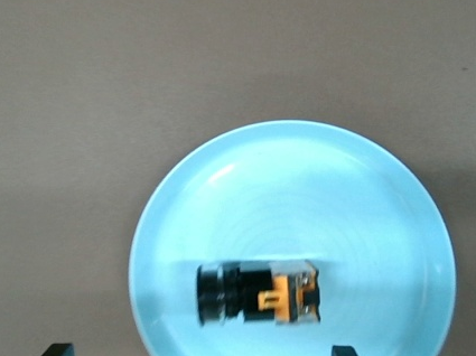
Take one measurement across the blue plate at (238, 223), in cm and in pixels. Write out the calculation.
Real span ≈ 18.7 cm
Opposite edges: (149, 353), (433, 200)
Span in the image = √((433 - 149)² + (353 - 200)²) = 323 px
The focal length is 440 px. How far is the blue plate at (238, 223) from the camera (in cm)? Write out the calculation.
Depth = focal length · real span / span in the image = 440 · 18.7 / 323 = 25.5 cm
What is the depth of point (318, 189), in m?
0.255
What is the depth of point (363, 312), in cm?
25.8
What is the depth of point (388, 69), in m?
0.252
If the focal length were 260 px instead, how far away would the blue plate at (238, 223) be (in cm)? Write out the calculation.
Depth = focal length · real span / span in the image = 260 · 18.7 / 323 = 15.1 cm
